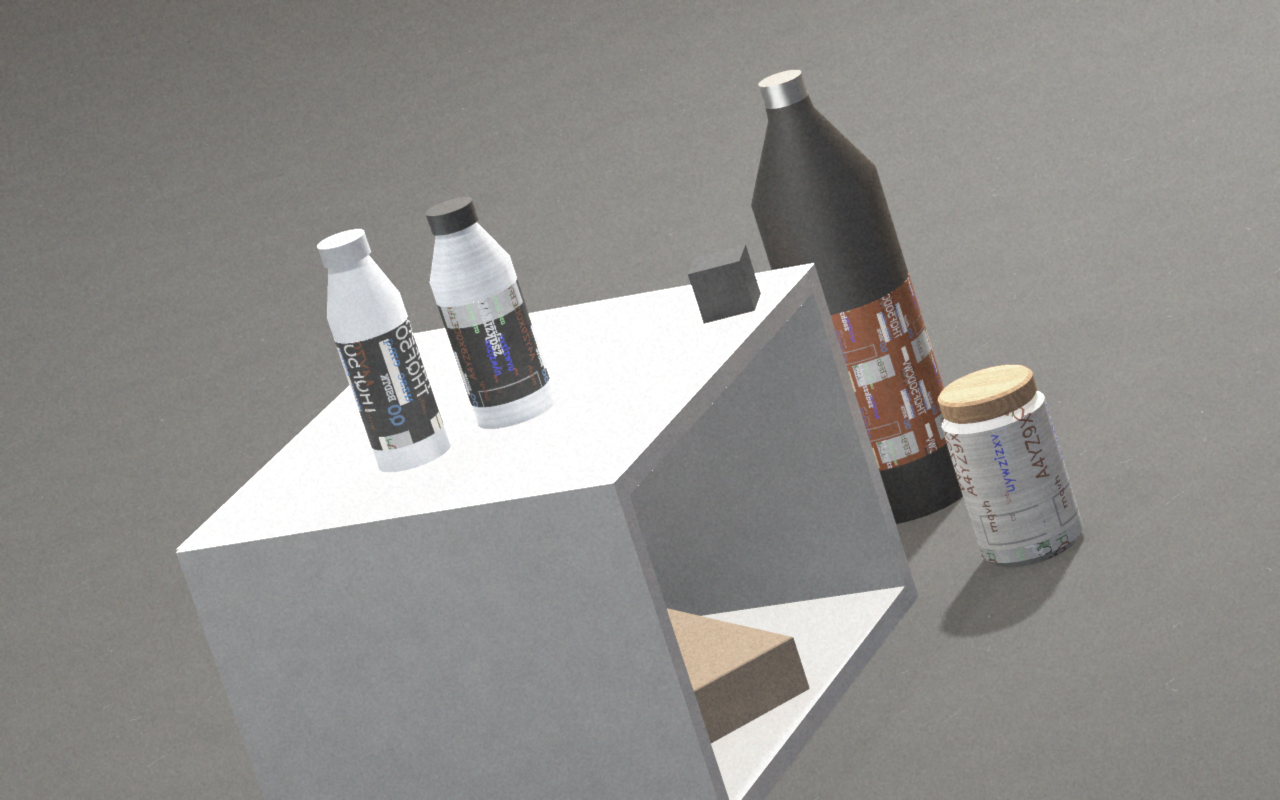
what depth is pixel (x=752, y=510) at
(in metres)
3.51 m.
Any idea how far the bottle at (x=860, y=288) is from the jar at (x=1009, y=466), in metres?
0.20 m.
I want to know how far pixel (x=262, y=675) is from the camera. (in metres)
3.29 m.
